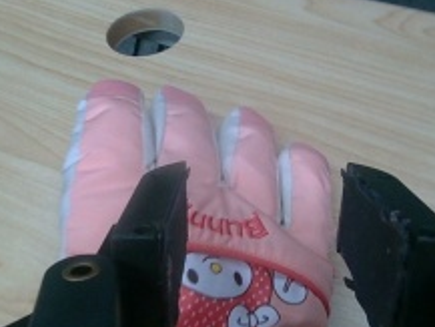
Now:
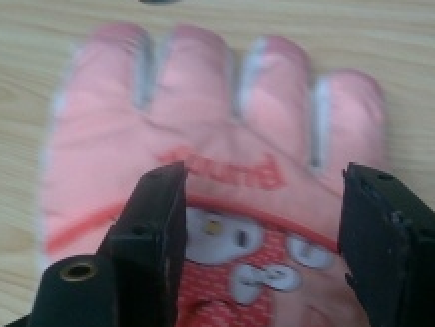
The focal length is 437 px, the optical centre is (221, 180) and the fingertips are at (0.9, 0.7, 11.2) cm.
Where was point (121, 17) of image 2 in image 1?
[96, 61]
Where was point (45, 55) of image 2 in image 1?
[18, 84]
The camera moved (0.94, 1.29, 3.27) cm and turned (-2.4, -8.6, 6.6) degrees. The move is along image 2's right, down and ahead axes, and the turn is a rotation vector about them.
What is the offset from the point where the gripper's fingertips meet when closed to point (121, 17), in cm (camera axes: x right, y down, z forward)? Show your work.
In image 1: (96, 61)
Lens distortion: small
Corrected for the turn = (96, 61) rotated by (2.4, 8.6, -6.6) degrees = (150, 57)
Disparity in y = 57 - 17 = 40 px
Pixels from centre = 57 - 180 = -123 px
Depth = (focal length × move down - pixels from centre × move ahead) / disparity = (437 × 1.29 - (-123) × 3.27) / 40 = (563.73 - (-402.21)) / 40 = 965.94 / 40 = 24.1 cm
Right of the camera = (x - centre x) × depth / focal length = (121 - 221) × 24.1 / 437 = -5.5 cm
Down from the camera = (y - centre y) × depth / focal length = (17 - 180) × 24.1 / 437 = -9.0 cm
Offset = (right, down, depth) - fingertips = (-5.5, -9.0, 24.1) - (0.9, 0.7, 11.2) = (-6.4, -9.7, 12.9) cm
Between the fingers? no
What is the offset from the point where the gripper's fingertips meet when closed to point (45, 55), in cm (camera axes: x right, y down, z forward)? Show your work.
In image 1: (18, 84)
Lens distortion: small
Corrected for the turn = (18, 84) rotated by (2.4, 8.6, -6.6) degrees = (82, 90)
Disparity in x = 82 - 45 = 37 px
Pixels from centre = 82 - 221 = -139 px
Depth = (focal length × move right - pixels from centre × move ahead) / disparity = (437 × 0.94 - (-139) × 3.27) / 37 = (410.78 - (-454.53)) / 37 = 865.31 / 37 = 23.4 cm
Right of the camera = (x - centre x) × depth / focal length = (45 - 221) × 23.4 / 437 = -9.4 cm
Down from the camera = (y - centre y) × depth / focal length = (55 - 180) × 23.4 / 437 = -6.7 cm
Offset = (right, down, depth) - fingertips = (-9.4, -6.7, 23.4) - (0.9, 0.7, 11.2) = (-10.3, -7.4, 12.2) cm
Between the fingers? no
